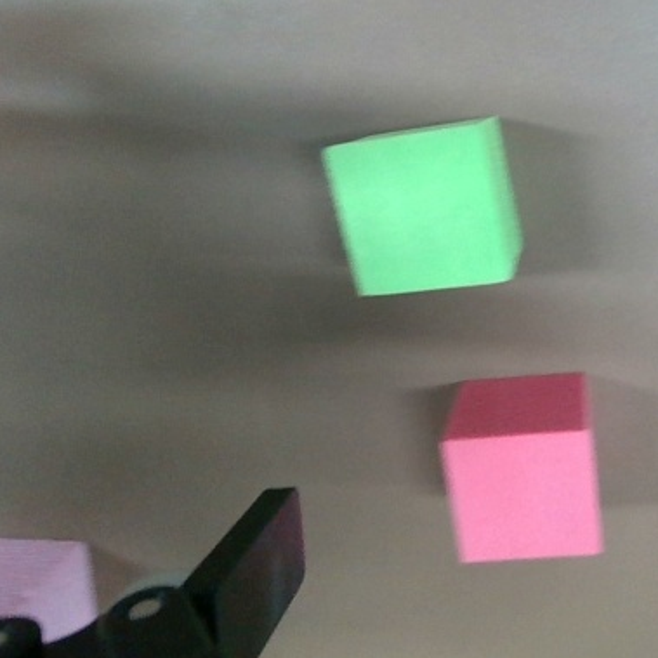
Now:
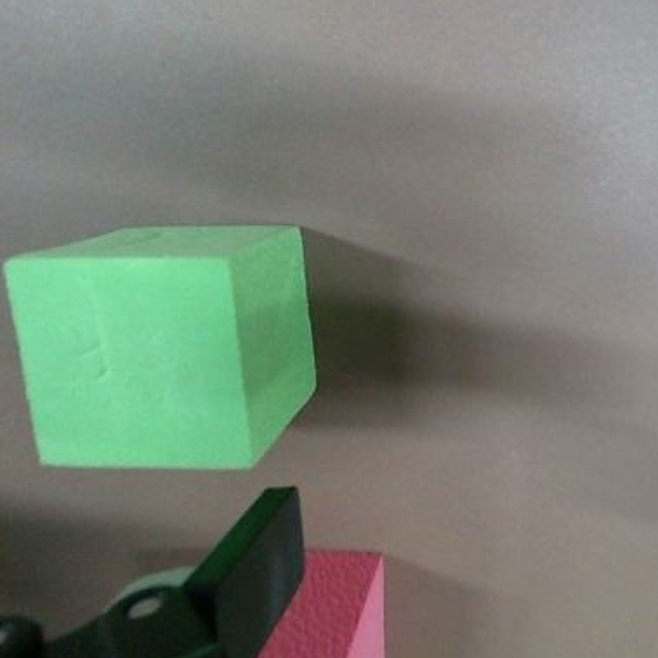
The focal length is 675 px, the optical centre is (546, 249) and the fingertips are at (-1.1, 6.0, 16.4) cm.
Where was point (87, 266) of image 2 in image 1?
[379, 144]
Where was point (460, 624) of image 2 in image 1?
[651, 423]
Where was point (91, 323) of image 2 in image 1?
[386, 186]
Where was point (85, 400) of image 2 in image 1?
[386, 245]
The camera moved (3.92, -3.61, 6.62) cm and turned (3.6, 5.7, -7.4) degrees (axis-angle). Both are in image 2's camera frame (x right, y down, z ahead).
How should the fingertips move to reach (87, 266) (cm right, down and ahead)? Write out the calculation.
Match in image 1: (379, 144)
Lens distortion: small
With the camera's turn undone = (379, 144) rotated by (-3.6, -5.7, 7.4) degrees = (320, 159)
Shift in x = 320 - 87 = 233 px
Pixels from centre = 320 - 546 = -226 px
Depth = (focal length * move right - pixels from centre * move ahead) / shift = (675 * 3.92 - (-226) * 6.62) / 233 = (2646 - (-1496.12)) / 233 = 4142.12 / 233 = 17.8 cm
Right of the camera ≈ -12.3 cm
Down from the camera ≈ 0.5 cm
Offset = (right, down, depth) - fingertips = (-12.3, 0.5, 17.8) - (-1.1, 6.0, 16.4) = (-11.2, -5.5, 1.4) cm
Between the fingers? no
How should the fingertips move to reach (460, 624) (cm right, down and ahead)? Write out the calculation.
Match in image 1: (651, 423)
Lens distortion: small
With the camera's turn undone = (651, 423) rotated by (-3.6, -5.7, 7.4) degrees = (558, 475)
Shift in y = 475 - 624 = -149 px
Pixels from centre = 475 - 249 = 226 px
Depth = (focal length * move down - pixels from centre * move ahead) / shift = (675 * (-3.61) - 226 * 6.62) / (-149) = (-2436.75 - 1496.12) / (-149) = -3932.87 / (-149) = 26.4 cm
Right of the camera = (x - centre x) * depth / focal length = (460 - 546) * 26.4 / 675 = -3.4 cm
Down from the camera = (y - centre y) * depth / focal length = (624 - 249) * 26.4 / 675 = 14.7 cm
Offset = (right, down, depth) - fingertips = (-3.4, 14.7, 26.4) - (-1.1, 6.0, 16.4) = (-2.3, 8.7, 10.0) cm
Between the fingers? no
